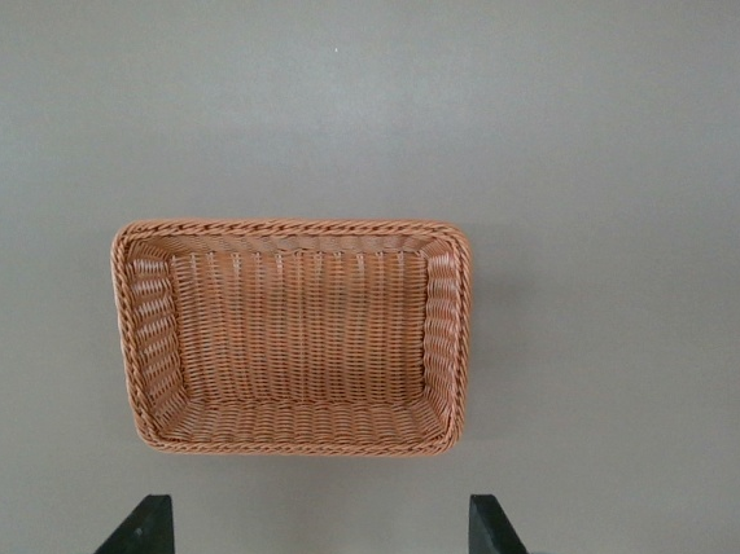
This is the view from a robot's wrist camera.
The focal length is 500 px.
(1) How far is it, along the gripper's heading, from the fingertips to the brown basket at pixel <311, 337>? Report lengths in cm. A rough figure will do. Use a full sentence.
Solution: Depth-wise, along the approach, the brown basket at pixel <311, 337> lies in front of the fingers by 39 centimeters.
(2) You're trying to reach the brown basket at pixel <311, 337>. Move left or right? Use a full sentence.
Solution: Relative to the gripper, the brown basket at pixel <311, 337> is on the left.
